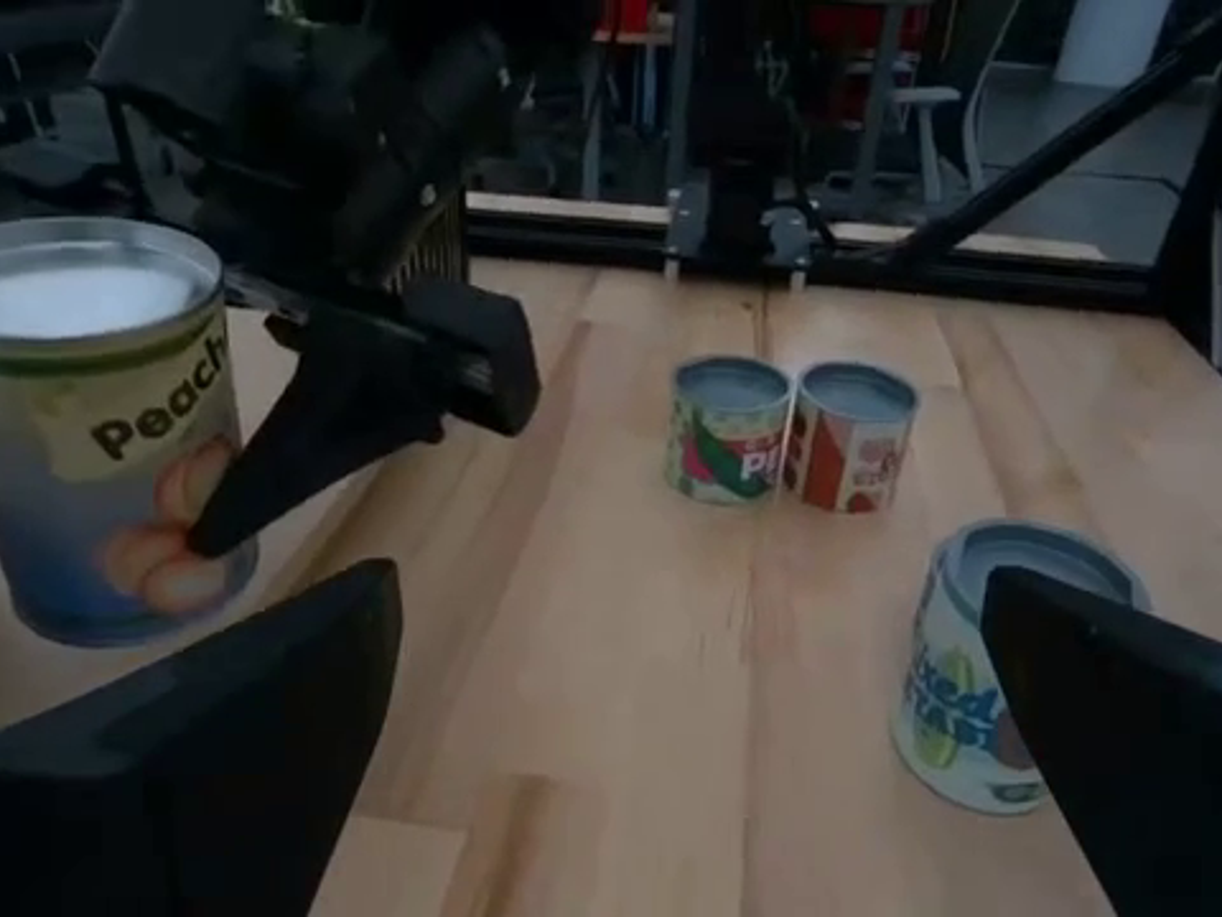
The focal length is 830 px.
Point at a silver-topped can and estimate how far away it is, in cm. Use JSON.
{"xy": [729, 390], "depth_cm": 44.1}
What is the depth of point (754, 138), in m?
0.634
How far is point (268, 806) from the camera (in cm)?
7.4
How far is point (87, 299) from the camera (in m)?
0.205
